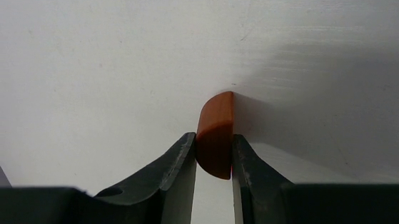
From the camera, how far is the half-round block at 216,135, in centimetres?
Approx. 13 centimetres
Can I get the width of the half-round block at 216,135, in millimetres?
Approx. 18 millimetres
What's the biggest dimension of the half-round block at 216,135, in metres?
Approx. 0.04 metres
